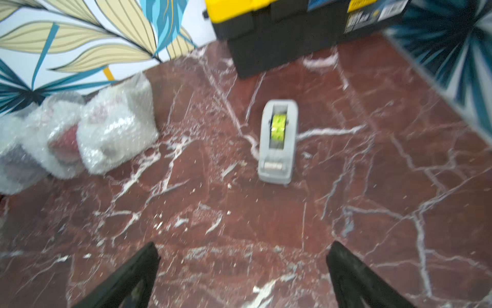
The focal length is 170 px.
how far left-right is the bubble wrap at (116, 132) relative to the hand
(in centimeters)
I'd say 21.3 cm to the left.
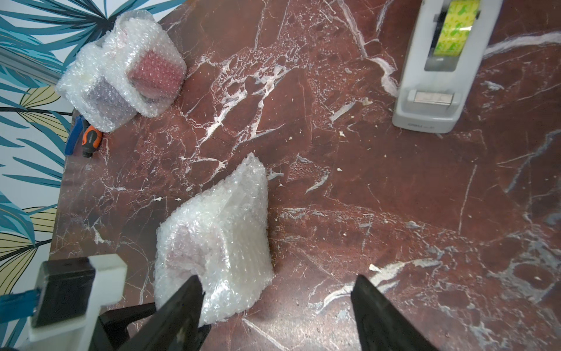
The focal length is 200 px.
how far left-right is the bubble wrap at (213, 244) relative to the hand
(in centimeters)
I'd say 6.1 cm to the left.
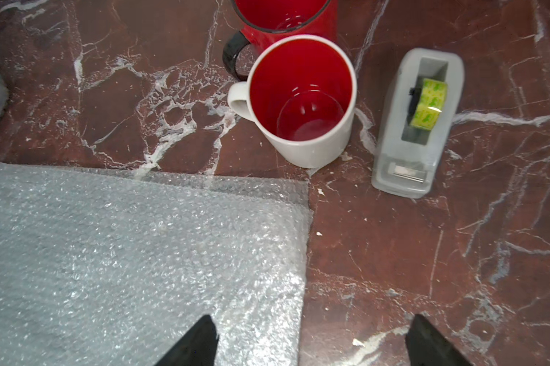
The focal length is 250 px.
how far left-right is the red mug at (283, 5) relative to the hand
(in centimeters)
I'd say 3.0 cm to the left.
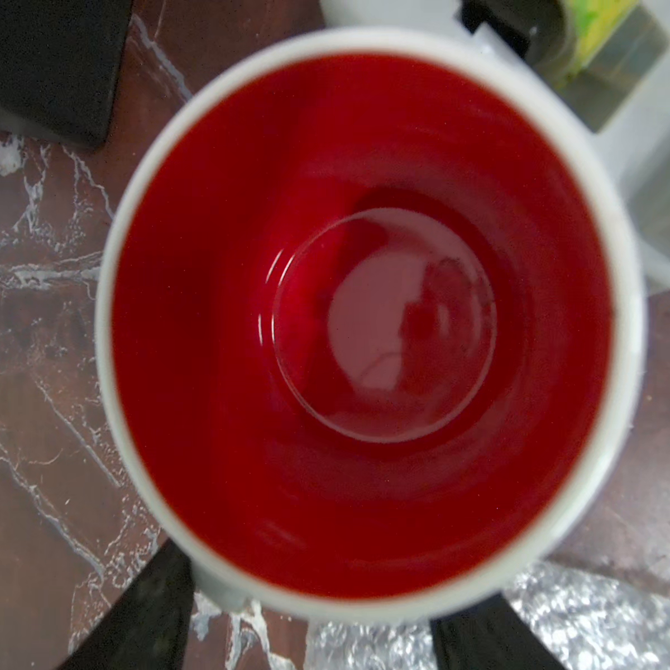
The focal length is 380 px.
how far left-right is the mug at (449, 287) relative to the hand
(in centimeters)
I'd say 4.5 cm to the right.
